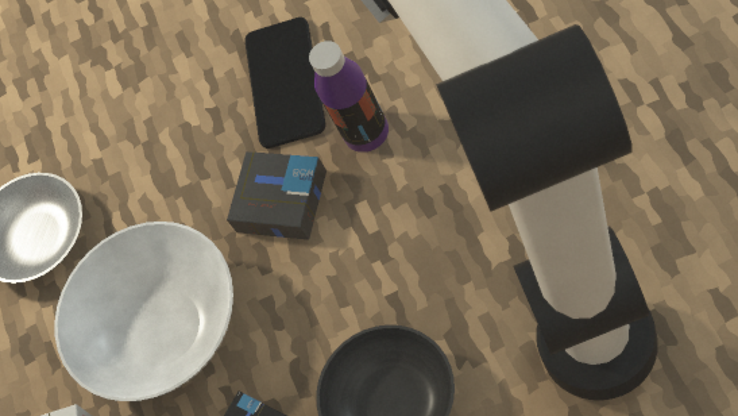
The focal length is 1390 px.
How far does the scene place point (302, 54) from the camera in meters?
1.431

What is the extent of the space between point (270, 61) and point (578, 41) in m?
0.737

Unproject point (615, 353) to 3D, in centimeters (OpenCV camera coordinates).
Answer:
(20.5, 12.0, 117.0)

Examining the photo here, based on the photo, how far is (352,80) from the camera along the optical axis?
1.276 m

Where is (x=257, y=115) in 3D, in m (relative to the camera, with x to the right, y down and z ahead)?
(-0.114, -0.094, 1.413)

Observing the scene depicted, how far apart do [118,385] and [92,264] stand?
4.91 inches

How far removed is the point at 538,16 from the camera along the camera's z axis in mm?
1386

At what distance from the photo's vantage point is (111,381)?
4.272 feet

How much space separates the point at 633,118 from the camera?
4.296 ft

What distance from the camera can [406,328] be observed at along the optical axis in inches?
48.82

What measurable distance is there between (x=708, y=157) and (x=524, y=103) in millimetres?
590

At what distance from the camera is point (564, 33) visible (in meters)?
0.746

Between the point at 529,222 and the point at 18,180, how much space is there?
742 mm

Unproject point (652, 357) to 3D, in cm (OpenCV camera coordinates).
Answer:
(23.7, 12.5, 118.2)

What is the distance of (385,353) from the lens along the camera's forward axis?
4.128 ft

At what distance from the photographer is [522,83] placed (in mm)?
731
